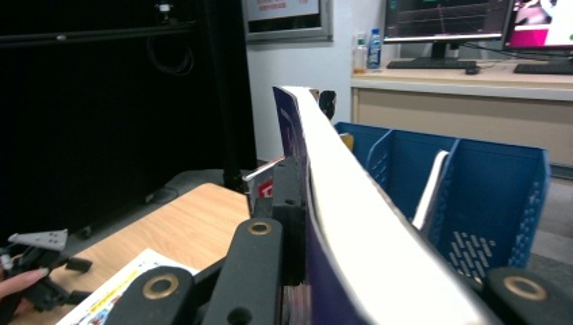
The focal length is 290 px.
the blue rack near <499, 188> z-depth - 36 cm
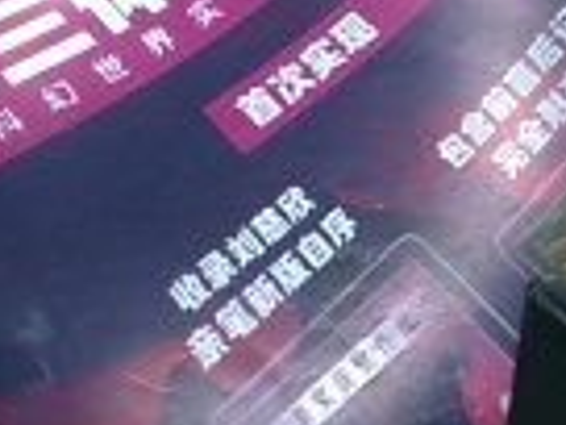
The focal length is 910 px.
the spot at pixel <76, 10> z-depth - 14 cm
